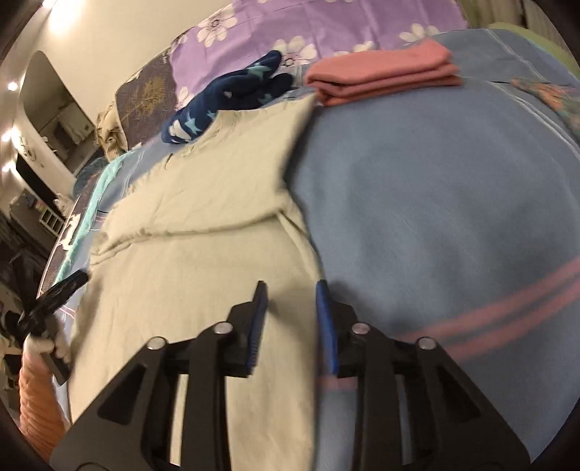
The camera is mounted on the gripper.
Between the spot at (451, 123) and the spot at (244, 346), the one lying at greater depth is the spot at (451, 123).
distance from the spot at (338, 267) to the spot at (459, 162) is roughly 11.6 centimetres
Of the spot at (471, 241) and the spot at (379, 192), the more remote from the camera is the spot at (379, 192).
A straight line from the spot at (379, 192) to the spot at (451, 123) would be 10.3 centimetres long.
